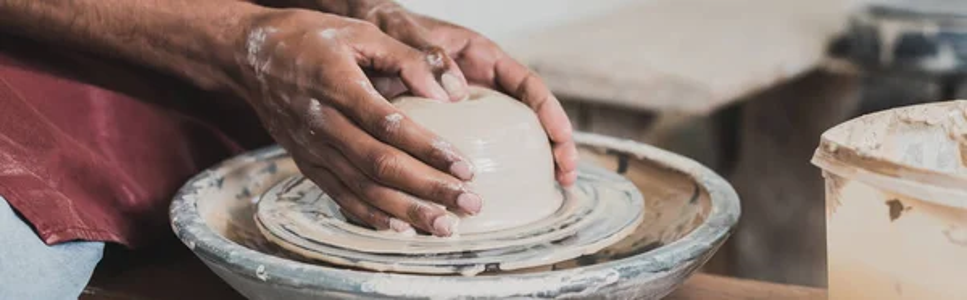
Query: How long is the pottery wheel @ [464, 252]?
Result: 24.0 cm.
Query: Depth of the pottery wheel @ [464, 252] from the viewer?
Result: 110.9 cm.
